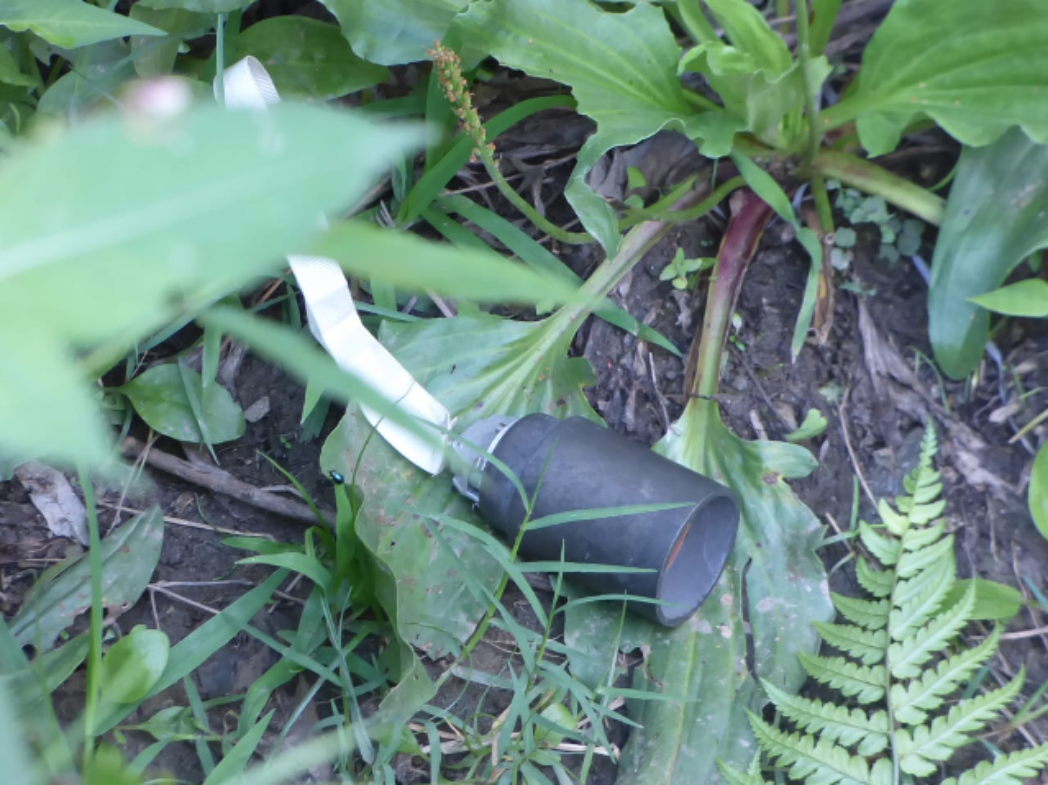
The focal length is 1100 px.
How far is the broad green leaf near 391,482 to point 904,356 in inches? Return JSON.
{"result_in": 6.8}
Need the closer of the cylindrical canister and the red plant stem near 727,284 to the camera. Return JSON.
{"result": "cylindrical canister"}
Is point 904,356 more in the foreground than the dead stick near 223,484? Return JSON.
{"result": false}
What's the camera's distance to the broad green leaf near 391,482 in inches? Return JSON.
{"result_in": 11.5}
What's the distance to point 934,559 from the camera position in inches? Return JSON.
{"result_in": 11.7}
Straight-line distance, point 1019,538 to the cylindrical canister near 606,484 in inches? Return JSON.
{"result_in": 5.4}
